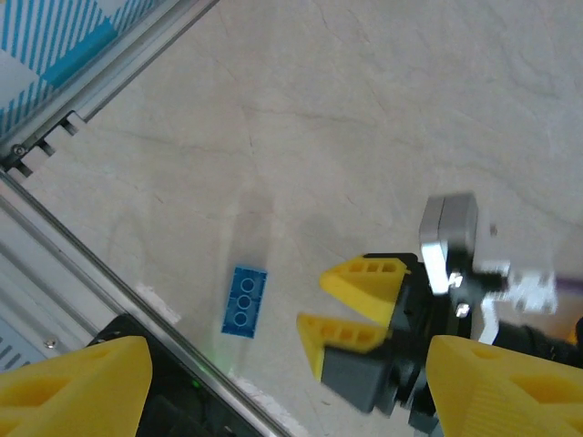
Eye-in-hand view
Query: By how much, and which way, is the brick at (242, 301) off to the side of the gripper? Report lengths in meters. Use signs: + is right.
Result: -0.041
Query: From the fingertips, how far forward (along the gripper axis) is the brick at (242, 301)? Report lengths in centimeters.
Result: 19.7
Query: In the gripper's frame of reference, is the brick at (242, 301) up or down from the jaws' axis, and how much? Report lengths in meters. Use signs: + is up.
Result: -0.142
